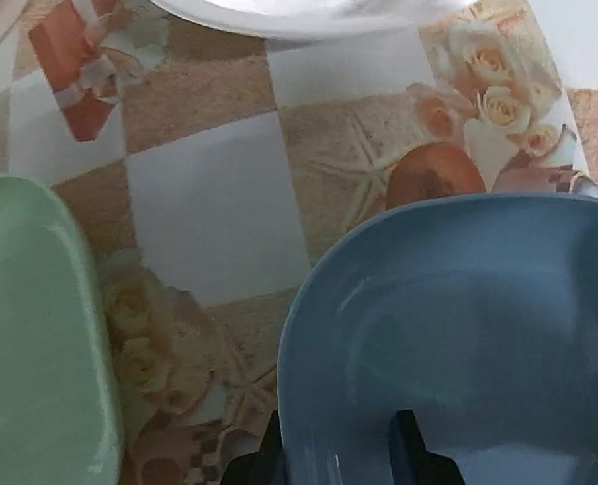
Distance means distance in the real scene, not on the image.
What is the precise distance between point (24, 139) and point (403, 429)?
0.154 m

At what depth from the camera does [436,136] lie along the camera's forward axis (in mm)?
116

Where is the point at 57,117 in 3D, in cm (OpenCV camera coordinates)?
(-8.2, -4.6, 11.7)

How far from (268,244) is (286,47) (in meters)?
0.063

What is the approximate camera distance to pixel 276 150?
115 mm

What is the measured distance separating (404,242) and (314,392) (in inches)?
1.83

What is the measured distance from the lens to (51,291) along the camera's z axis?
0.363ft

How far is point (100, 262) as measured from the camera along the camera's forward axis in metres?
0.112

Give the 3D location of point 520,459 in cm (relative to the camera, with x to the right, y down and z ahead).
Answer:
(7.4, 7.1, 10.7)

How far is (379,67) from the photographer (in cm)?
11.8

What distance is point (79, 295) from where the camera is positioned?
110 mm

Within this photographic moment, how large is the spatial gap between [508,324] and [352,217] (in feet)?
0.190

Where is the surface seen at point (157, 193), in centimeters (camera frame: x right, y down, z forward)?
(-4.1, -1.5, 11.4)

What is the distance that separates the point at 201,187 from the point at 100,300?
4.4 centimetres

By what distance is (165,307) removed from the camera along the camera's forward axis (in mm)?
111

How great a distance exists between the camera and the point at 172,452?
107mm

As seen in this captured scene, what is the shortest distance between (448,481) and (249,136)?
0.104m

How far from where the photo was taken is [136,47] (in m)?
0.119
